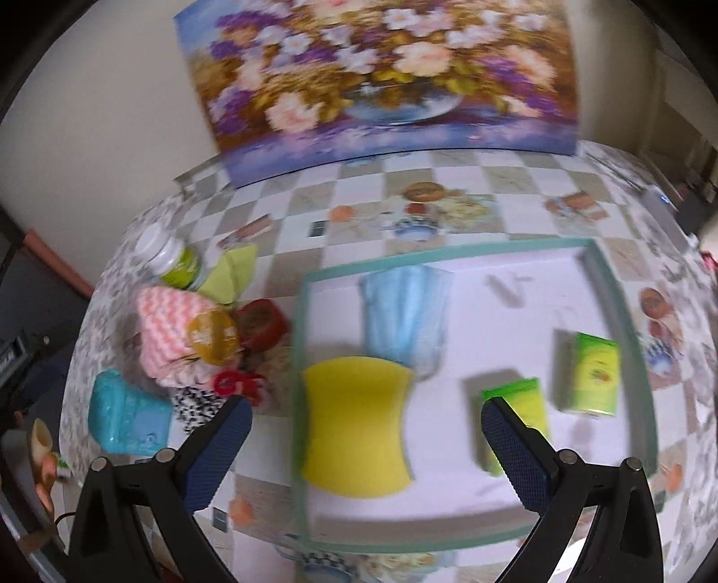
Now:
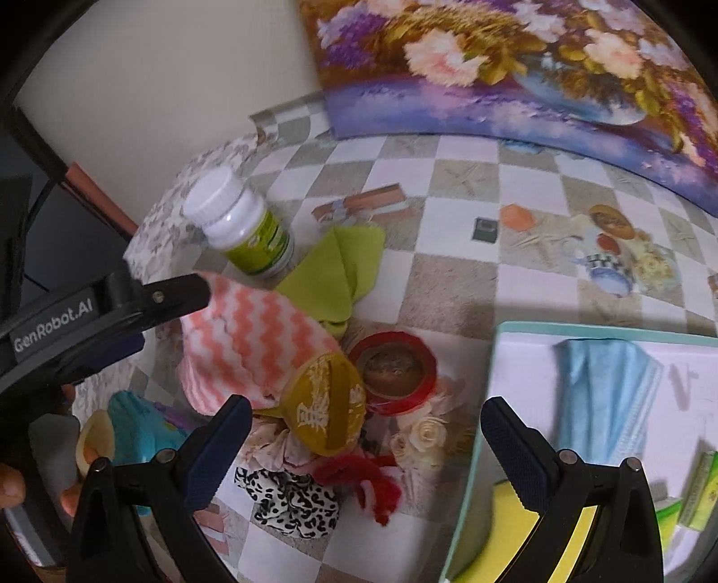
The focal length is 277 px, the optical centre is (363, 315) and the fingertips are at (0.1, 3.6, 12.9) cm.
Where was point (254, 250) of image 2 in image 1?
[180, 273]
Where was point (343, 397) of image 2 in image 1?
[221, 331]
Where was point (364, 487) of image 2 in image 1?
[237, 386]
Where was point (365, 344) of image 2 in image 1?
[241, 310]
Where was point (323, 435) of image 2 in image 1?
[209, 350]
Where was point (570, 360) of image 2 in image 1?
[366, 288]
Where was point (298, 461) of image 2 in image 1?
[203, 379]
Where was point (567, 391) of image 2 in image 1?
[368, 309]
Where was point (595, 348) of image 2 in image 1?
[381, 275]
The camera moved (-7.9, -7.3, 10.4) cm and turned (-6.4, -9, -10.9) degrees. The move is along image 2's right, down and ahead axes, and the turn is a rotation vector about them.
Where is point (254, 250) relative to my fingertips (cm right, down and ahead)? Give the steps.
In image 1: (180, 273)
Lens distortion: too large to triangulate
Depth by eye ≈ 20.6 cm
Right of the camera ≈ -8.8 cm
Down from the camera ≈ -5.2 cm
Offset = (right, down, depth) - fingertips = (-8.8, -5.2, 20.6) - (0.1, 3.6, 12.9) = (-8.9, -8.8, 7.7) cm
Between the fingers? no
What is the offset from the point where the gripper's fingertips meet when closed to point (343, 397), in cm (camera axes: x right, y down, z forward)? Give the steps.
In image 1: (221, 331)
Lens distortion: small
With the camera's turn undone = (221, 331) rotated by (6.4, 9, 10.9) degrees = (274, 279)
Disparity in y = 279 - 397 = -118 px
Pixels from centre = 279 - 315 = -36 px
Depth = (focal length * move down - pixels from centre * move ahead) / disparity = (277 * (-7.3) - (-36) * 10.4) / (-118) = (-2022.1 - (-374.4)) / (-118) = -1647.7 / (-118) = 14.0 cm
Right of the camera ≈ -1.1 cm
Down from the camera ≈ 4.3 cm
Offset = (right, down, depth) - fingertips = (-1.1, 4.3, 14.0) - (0.1, 3.6, 12.9) = (-1.2, 0.7, 1.1) cm
Between the fingers? maybe
